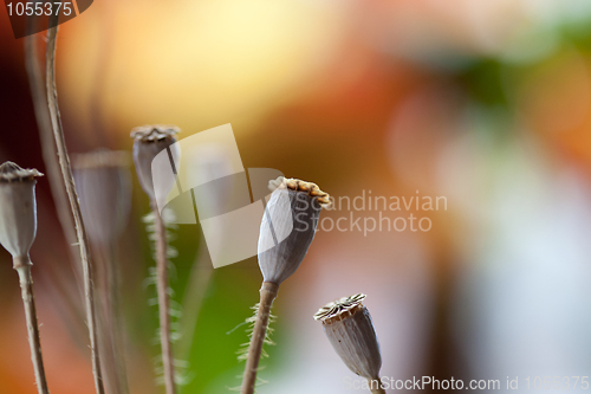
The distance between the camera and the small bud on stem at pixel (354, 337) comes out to 10.6 cm.
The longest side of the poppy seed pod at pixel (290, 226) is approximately 1.8 cm.
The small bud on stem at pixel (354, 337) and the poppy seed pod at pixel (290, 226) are 2.2 cm apart.
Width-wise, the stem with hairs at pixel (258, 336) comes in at 0.2 cm.
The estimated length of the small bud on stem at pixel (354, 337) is 1.7 cm.
